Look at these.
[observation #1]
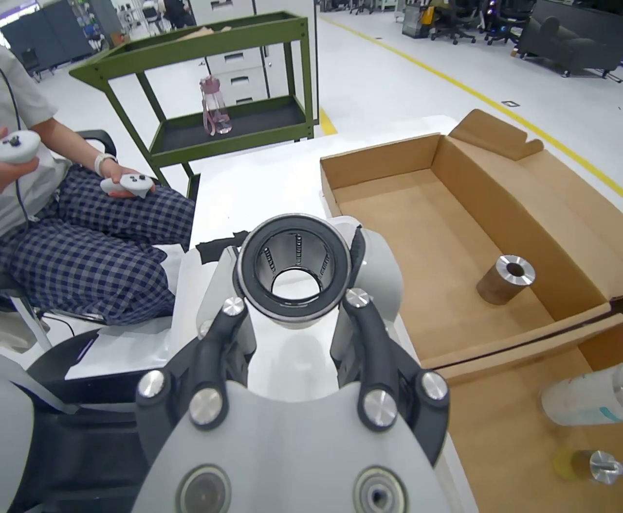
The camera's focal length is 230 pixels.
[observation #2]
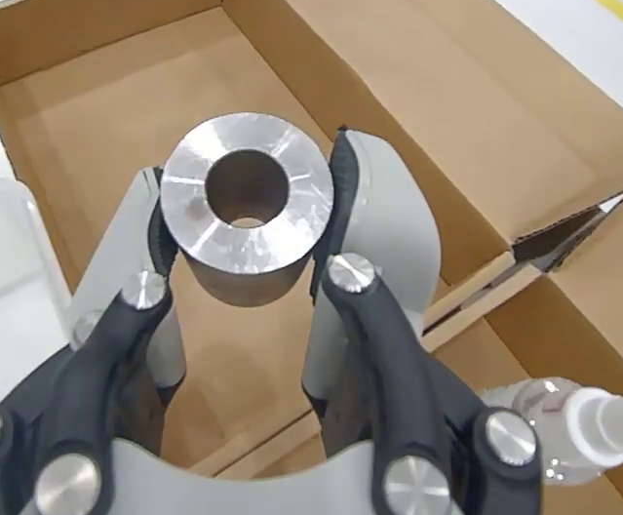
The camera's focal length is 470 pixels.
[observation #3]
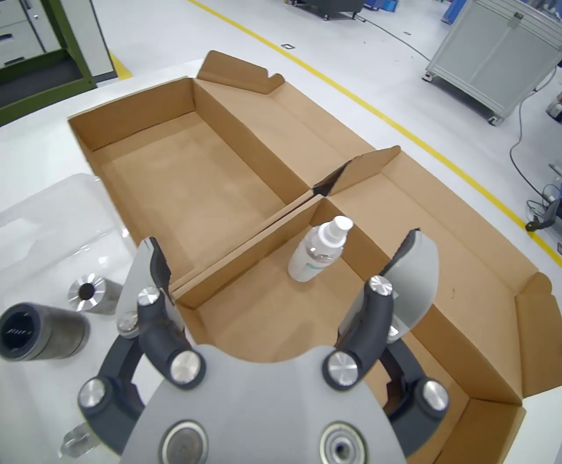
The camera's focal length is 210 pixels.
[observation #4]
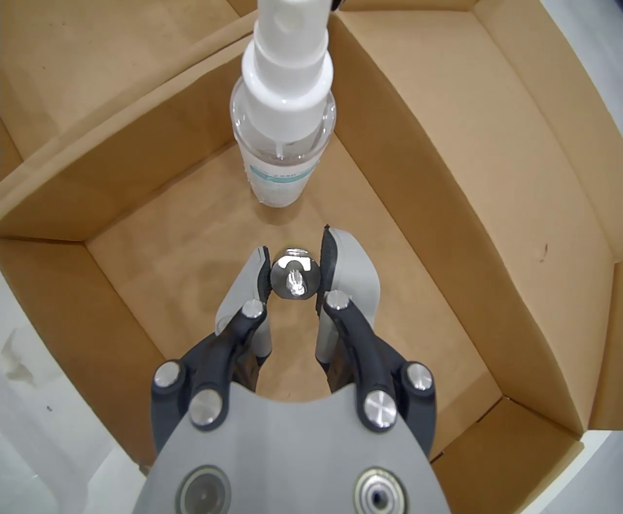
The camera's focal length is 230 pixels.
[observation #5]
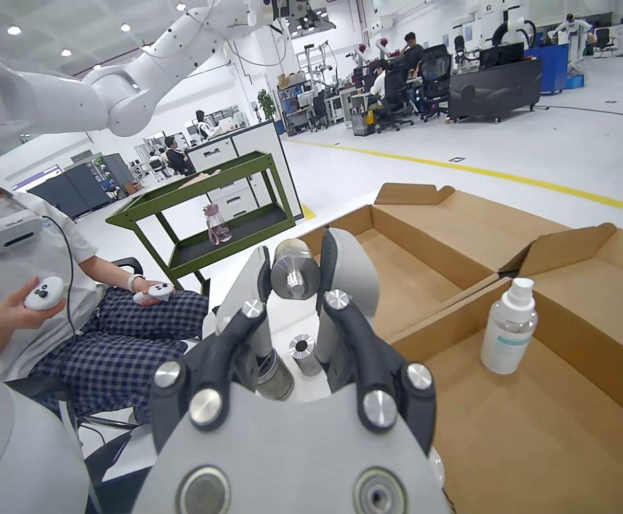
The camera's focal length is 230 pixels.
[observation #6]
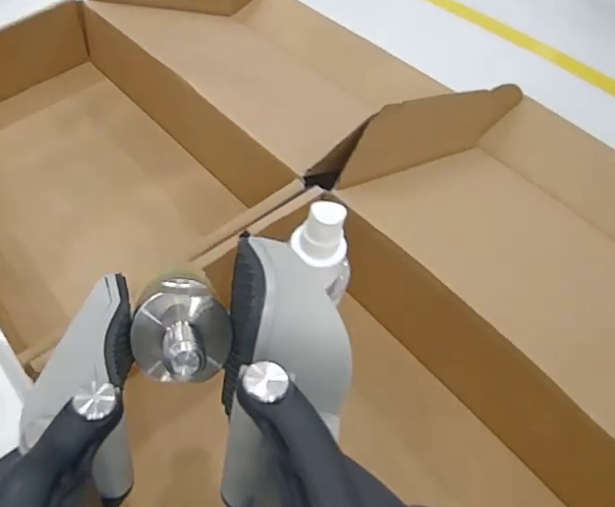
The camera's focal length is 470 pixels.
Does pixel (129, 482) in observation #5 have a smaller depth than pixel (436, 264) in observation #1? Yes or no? No
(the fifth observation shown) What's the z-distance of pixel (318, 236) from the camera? 555 mm
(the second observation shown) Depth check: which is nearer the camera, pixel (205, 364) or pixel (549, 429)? Pixel (549, 429)
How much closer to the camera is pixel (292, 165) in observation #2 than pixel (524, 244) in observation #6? 248 mm
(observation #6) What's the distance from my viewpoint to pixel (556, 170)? 447 mm
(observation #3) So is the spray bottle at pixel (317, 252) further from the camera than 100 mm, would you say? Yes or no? Yes
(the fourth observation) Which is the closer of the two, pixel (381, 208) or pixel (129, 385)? Pixel (129, 385)
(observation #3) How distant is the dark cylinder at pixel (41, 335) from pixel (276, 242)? 249 mm
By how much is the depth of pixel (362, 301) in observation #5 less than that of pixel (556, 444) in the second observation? 86 mm
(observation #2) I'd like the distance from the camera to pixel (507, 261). 258 mm
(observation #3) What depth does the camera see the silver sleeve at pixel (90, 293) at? 215 mm
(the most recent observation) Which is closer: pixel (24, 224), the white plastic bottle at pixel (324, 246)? The white plastic bottle at pixel (324, 246)
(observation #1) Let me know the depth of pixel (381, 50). 2975 mm
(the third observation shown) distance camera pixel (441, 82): 2250 mm
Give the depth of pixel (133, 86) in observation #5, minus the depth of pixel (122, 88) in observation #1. -2492 mm
